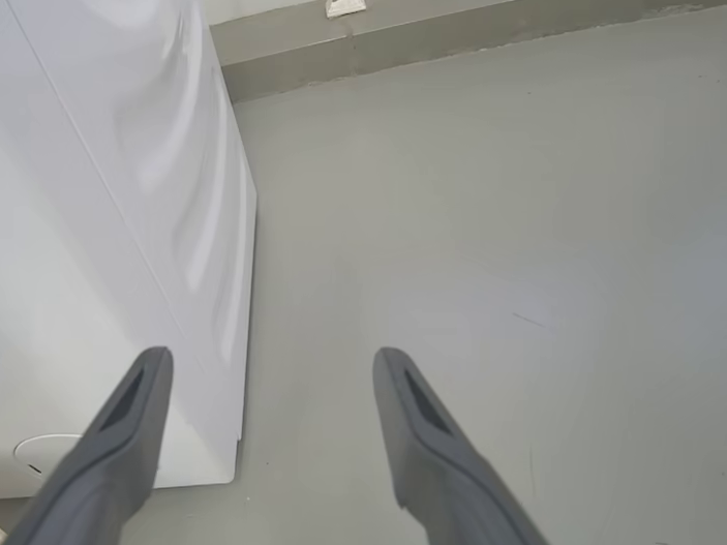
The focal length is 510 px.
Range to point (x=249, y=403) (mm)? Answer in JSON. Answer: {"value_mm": 455}
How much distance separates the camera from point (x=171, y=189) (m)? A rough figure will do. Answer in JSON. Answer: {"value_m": 0.32}
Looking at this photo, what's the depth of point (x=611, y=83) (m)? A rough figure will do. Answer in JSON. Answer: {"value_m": 0.75}
